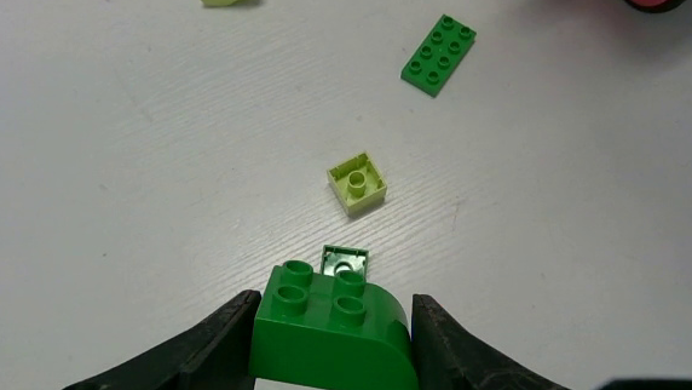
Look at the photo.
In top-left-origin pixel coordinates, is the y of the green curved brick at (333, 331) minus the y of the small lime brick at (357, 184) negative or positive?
Positive

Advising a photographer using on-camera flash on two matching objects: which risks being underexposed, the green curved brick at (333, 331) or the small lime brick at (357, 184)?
The small lime brick

